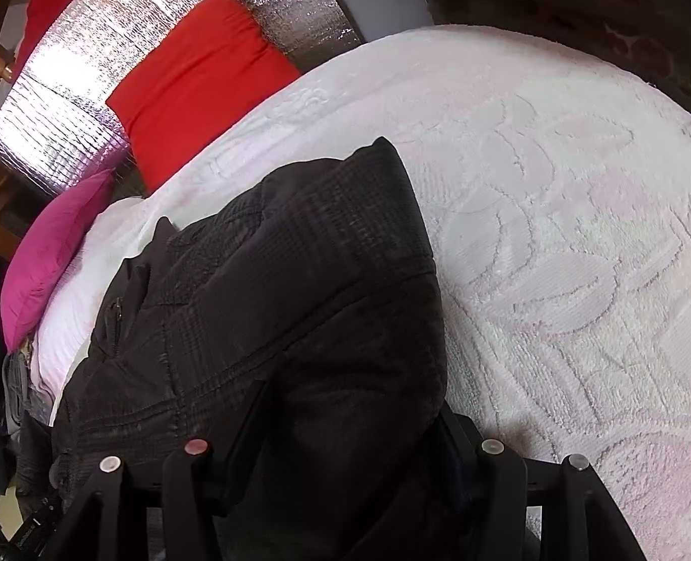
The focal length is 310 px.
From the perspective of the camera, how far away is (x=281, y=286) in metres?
0.116

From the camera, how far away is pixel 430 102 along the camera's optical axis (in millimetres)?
197

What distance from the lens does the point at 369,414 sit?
0.089 metres

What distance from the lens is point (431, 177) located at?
16.2 centimetres

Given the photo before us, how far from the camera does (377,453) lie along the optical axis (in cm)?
8.3

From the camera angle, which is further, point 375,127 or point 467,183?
point 375,127

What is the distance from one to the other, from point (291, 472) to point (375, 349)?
5.2 cm

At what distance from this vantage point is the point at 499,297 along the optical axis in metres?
0.114

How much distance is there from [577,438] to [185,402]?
6.78 inches

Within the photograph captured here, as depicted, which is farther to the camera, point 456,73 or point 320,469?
point 456,73

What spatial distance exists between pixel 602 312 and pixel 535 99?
0.508 ft

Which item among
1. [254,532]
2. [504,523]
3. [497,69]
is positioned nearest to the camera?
[504,523]

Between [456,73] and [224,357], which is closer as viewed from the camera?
[224,357]

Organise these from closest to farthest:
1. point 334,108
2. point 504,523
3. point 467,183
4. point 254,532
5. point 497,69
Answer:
1. point 504,523
2. point 254,532
3. point 467,183
4. point 497,69
5. point 334,108

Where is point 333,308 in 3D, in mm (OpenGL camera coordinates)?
(-4, -9, -103)

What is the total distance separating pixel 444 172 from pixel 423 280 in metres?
0.090

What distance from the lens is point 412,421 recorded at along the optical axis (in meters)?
0.086

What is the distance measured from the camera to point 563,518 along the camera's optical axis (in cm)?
4.1

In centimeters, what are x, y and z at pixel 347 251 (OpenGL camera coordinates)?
(0.1, 1.0, -10.7)

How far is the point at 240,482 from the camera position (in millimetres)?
67

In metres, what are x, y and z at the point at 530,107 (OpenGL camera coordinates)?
(0.121, 0.116, -0.154)

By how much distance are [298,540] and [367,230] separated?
0.372ft

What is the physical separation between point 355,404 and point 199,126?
0.551 meters
